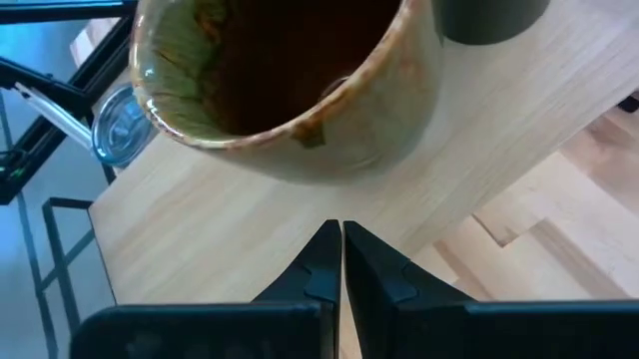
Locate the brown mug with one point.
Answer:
(280, 81)

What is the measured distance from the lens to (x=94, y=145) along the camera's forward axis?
37.4 centimetres

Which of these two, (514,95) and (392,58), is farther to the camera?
(514,95)

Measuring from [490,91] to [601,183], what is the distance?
0.553 ft

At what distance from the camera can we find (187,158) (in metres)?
0.249

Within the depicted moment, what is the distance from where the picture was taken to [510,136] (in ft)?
0.528

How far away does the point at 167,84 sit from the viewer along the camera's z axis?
111mm

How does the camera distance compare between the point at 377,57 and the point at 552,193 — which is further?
the point at 552,193

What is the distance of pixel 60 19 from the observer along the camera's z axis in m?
0.478

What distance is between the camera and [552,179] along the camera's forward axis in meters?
0.271

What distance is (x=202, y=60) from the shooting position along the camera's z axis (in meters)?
0.125

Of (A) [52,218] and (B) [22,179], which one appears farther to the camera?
(B) [22,179]

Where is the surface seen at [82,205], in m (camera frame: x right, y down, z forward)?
(-0.215, 0.023, 0.291)

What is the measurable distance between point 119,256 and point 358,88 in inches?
10.58

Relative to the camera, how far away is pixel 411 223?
0.173m

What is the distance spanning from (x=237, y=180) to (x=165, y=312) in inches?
7.73

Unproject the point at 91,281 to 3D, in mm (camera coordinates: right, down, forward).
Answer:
(-178, 79, 250)

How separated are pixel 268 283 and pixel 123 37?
0.580 meters
